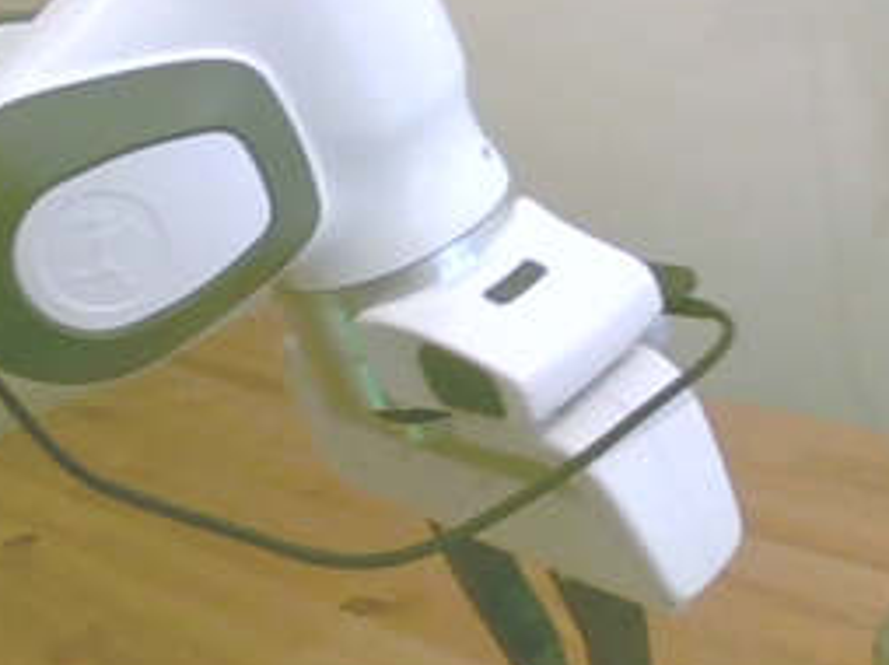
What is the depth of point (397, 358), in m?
0.419
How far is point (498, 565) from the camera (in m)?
0.525
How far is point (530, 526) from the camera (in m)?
0.453
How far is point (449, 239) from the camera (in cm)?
42.2
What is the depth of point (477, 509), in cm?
47.5
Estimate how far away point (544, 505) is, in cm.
43.9
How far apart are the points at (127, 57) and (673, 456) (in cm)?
19.7
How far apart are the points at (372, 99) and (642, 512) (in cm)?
14.4
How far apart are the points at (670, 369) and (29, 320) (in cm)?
18.7
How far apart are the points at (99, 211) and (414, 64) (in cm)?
10.2
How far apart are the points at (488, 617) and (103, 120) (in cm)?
27.8
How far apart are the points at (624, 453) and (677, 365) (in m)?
0.034
